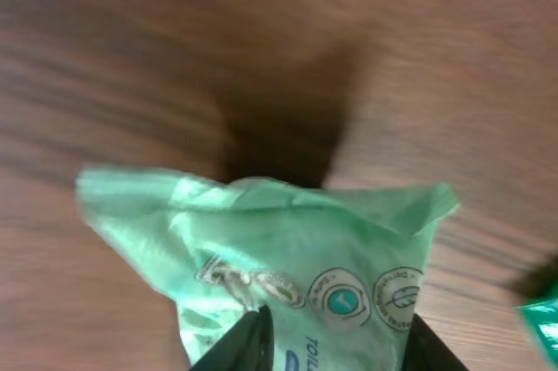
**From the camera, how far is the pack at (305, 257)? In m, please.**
0.094m

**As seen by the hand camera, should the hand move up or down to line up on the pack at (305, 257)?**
up

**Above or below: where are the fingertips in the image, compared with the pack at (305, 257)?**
below

